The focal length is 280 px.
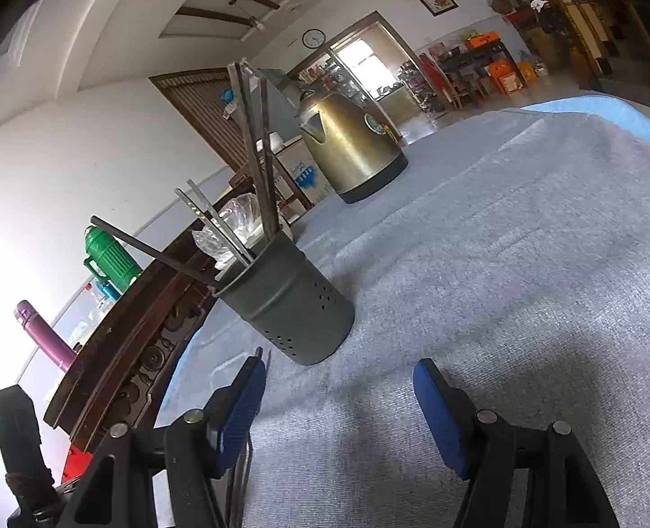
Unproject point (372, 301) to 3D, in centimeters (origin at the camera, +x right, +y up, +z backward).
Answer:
(4.2, -3.3, -24.0)

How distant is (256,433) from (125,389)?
437 millimetres

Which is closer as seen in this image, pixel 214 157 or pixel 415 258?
pixel 415 258

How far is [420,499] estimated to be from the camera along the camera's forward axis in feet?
0.29

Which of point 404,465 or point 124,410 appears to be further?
point 124,410

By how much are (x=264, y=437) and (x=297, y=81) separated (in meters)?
4.81

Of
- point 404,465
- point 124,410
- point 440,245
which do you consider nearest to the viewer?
point 404,465

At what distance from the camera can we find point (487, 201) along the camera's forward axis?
9.04 inches

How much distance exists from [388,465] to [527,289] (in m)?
0.13

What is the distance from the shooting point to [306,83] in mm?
3853

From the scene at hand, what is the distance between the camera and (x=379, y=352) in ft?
0.61

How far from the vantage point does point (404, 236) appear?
0.947 ft

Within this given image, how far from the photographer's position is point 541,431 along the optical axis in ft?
0.18

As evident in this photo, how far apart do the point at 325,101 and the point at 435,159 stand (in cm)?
21.9

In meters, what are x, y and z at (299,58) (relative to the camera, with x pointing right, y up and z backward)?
(-0.446, 3.336, -3.556)

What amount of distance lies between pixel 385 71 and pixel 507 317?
16.123ft

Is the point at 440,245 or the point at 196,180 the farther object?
the point at 196,180

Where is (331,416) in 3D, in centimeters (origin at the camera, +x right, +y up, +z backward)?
(0.4, -10.2, -16.7)

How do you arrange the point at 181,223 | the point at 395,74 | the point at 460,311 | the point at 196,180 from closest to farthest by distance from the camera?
the point at 460,311 < the point at 181,223 < the point at 196,180 < the point at 395,74

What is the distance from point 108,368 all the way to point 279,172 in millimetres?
1442

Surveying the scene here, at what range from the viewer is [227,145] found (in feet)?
8.39

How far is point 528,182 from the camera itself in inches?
8.01

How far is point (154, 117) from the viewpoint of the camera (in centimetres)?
191.5
